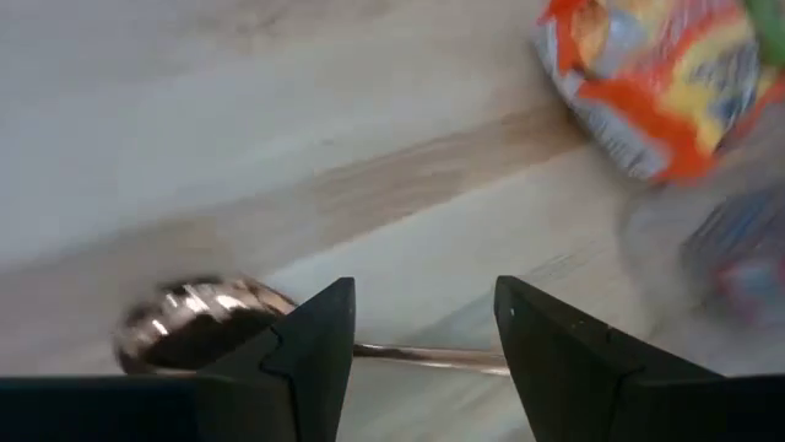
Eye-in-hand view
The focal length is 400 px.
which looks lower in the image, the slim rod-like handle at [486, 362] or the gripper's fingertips the slim rod-like handle at [486, 362]
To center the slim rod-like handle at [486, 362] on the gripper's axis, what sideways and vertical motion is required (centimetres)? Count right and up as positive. +3, -5
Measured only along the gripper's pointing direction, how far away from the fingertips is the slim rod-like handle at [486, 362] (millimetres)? 39
